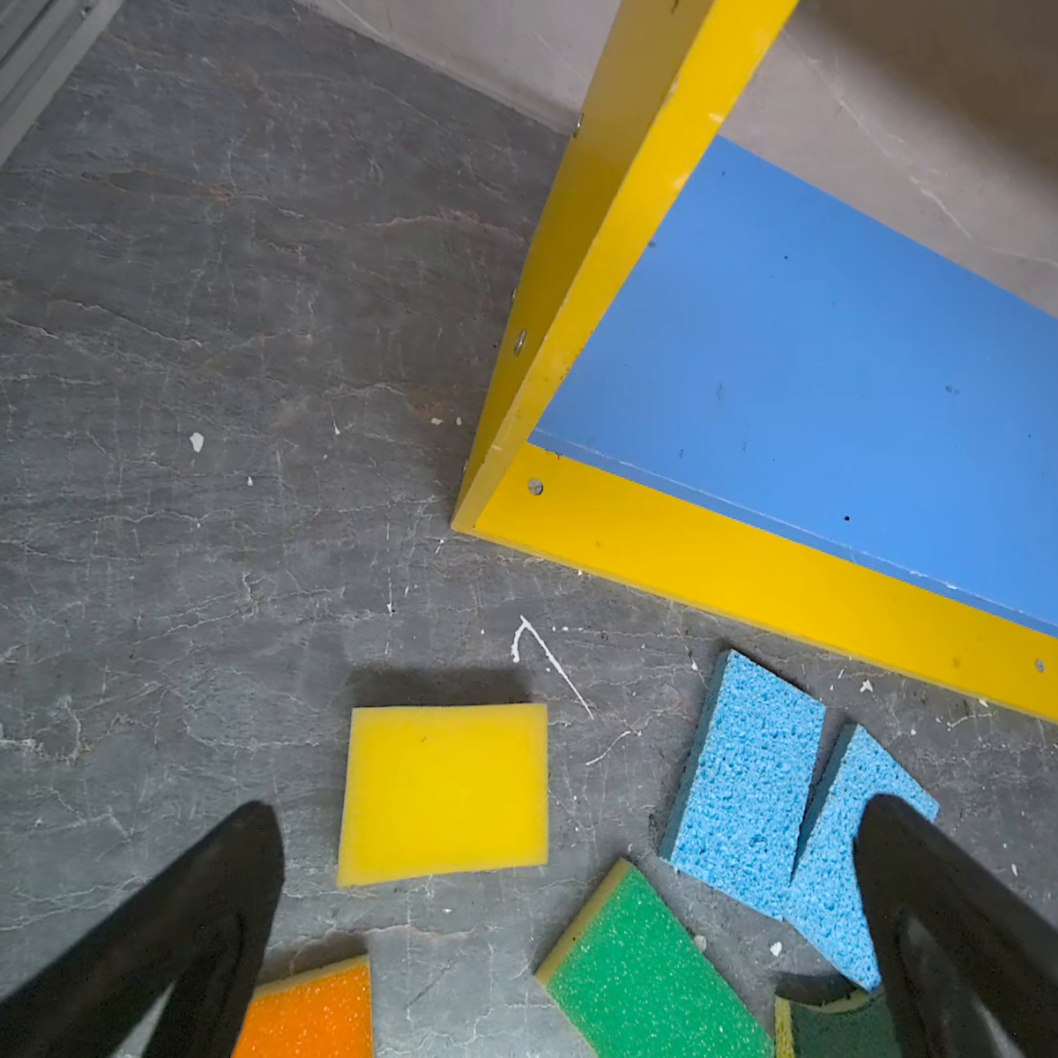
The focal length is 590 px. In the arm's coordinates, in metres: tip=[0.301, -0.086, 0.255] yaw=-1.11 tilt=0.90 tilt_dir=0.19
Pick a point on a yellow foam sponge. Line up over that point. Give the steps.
Yellow foam sponge: at (445, 795)
Where the gripper would land: (418, 793)
Error right in the picture: about 0.013 m
Error up in the picture: about -0.001 m
Picture right, in the arm's axes = (cos(yaw), sin(yaw)) = (cos(-1.11), sin(-1.11)) = (0.445, -0.896)
Picture up, in the arm's axes = (-sin(yaw), cos(yaw)) = (0.896, 0.445)
Move = error right * picture right + error up * picture up = 0.013 * (0.445, -0.896) + (-0.001) * (0.896, 0.445) = (0.005, -0.012) m
Target = tip + move = (0.301, -0.086) + (0.005, -0.012) = (0.306, -0.098) m
Distance to move = sqrt(0.005^2 + (-0.012)^2) = 0.013 m
Lined up already (within 0.02 m)? 0.013 < 0.02, so yes
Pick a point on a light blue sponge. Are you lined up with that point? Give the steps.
Light blue sponge: at (733, 831)
Where the gripper would land: (418, 793)
Error right in the picture: about 0.184 m
Error up in the picture: about -0.023 m
Picture right, in the arm's axes = (cos(yaw), sin(yaw)) = (cos(-1.11), sin(-1.11)) = (0.445, -0.896)
Picture up, in the arm's axes = (-sin(yaw), cos(yaw)) = (0.896, 0.445)
Move = error right * picture right + error up * picture up = 0.184 * (0.445, -0.896) + (-0.023) * (0.896, 0.445) = (0.061, -0.175) m
Target = tip + move = (0.301, -0.086) + (0.061, -0.175) = (0.362, -0.261) m
Distance to move = sqrt(0.061^2 + (-0.175)^2) = 0.185 m
Lined up (within 0.02 m)? 0.185 >= 0.02, so no
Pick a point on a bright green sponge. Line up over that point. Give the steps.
Bright green sponge: at (628, 979)
Where the gripper would land: (418, 793)
Error right in the picture: about 0.112 m
Error up in the picture: about -0.082 m
Picture right, in the arm's axes = (cos(yaw), sin(yaw)) = (cos(-1.11), sin(-1.11)) = (0.445, -0.896)
Picture up, in the arm's axes = (-sin(yaw), cos(yaw)) = (0.896, 0.445)
Move = error right * picture right + error up * picture up = 0.112 * (0.445, -0.896) + (-0.082) * (0.896, 0.445) = (-0.024, -0.137) m
Target = tip + move = (0.301, -0.086) + (-0.024, -0.137) = (0.277, -0.223) m
Distance to move = sqrt((-0.024)^2 + (-0.137)^2) = 0.139 m
Lined up already (within 0.02 m)? 0.139 >= 0.02, so no
